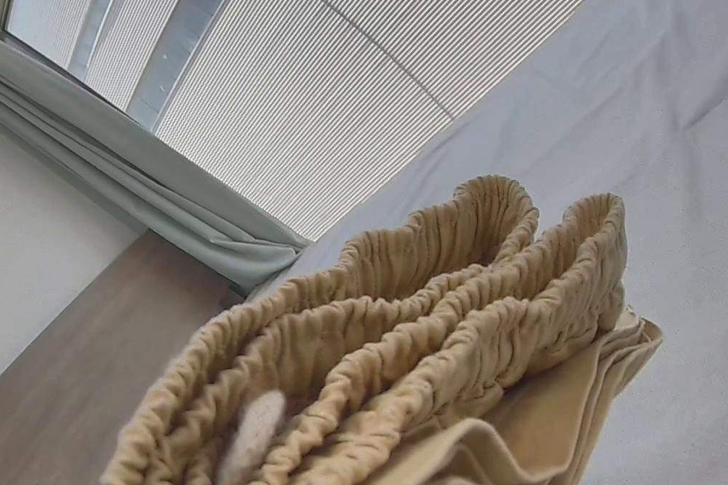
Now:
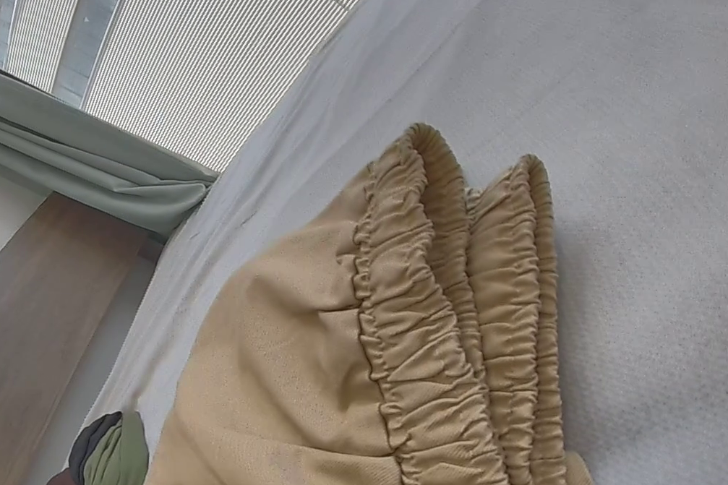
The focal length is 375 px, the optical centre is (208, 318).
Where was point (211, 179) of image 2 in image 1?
[301, 246]
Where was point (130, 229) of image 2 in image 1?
[216, 278]
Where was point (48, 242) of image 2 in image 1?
[140, 277]
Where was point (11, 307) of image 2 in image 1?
[100, 333]
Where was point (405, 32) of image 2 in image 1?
[531, 181]
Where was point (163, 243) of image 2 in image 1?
[241, 293]
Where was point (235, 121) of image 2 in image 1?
[330, 195]
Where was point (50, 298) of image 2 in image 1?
[136, 331]
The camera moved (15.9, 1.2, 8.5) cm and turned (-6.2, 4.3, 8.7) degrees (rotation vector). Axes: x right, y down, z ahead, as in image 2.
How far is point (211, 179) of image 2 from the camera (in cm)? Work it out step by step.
Same point in image 1: (301, 246)
Lens distortion: small
Without the rotation = (301, 246) rotated by (6.2, -4.3, -8.7) degrees = (259, 193)
Disparity in x = 259 - 211 = 48 px
Pixels from centre = 259 - 208 = 51 px
Depth = (focal length * move right - pixels from centre * move ahead) / disparity = (375 * 15.9 - 51 * 8.5) / 48 = (5962.5 - 433.5) / 48 = 5529 / 48 = 115.2 cm
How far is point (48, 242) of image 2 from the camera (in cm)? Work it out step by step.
Same point in image 1: (140, 277)
Lens distortion: too large to triangulate
Depth: about 116.5 cm
